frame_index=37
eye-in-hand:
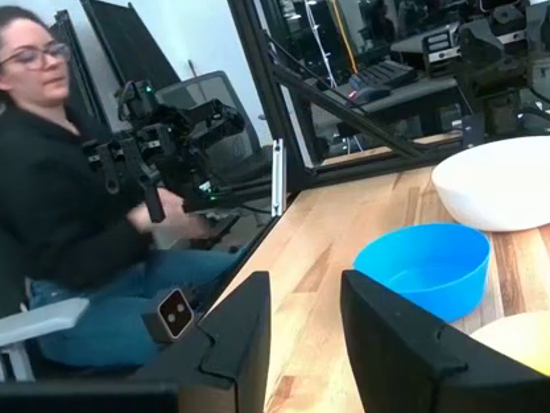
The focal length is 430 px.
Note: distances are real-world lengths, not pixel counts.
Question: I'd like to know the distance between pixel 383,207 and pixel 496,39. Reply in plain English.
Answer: I'd say 27.7 cm.

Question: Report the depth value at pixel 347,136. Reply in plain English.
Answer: Somewhere near 92.6 cm.

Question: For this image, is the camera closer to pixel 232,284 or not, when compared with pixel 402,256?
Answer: No.

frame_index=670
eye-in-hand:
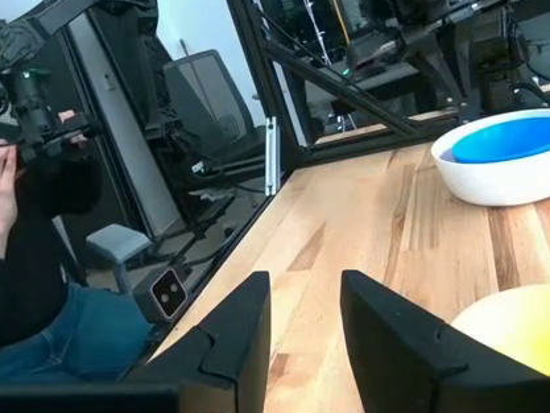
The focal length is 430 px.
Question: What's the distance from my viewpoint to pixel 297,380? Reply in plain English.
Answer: 32.0 cm, roughly.

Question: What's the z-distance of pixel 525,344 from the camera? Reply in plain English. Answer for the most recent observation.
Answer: Around 26.6 cm.

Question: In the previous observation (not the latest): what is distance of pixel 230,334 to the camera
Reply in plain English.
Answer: 6.9 cm or so.

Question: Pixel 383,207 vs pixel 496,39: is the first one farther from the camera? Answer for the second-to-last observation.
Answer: Yes.

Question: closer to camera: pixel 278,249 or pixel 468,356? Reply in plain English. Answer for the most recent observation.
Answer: Going with pixel 468,356.

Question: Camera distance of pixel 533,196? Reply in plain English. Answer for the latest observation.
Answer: About 42.6 cm from the camera.

